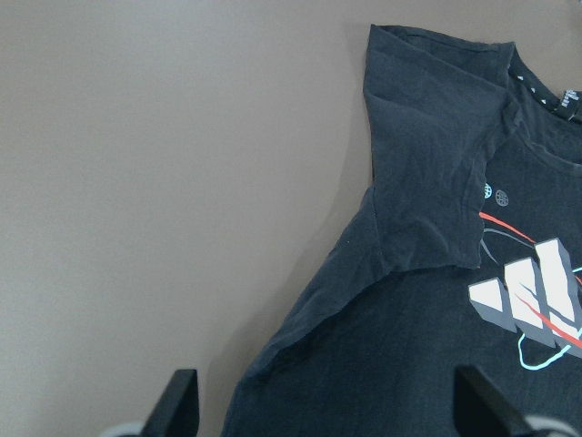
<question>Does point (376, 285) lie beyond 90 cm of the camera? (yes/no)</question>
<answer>no</answer>
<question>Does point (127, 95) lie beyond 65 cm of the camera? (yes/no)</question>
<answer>no</answer>
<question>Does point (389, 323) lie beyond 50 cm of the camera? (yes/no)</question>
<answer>no</answer>
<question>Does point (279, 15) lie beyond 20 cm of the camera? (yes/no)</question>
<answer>yes</answer>
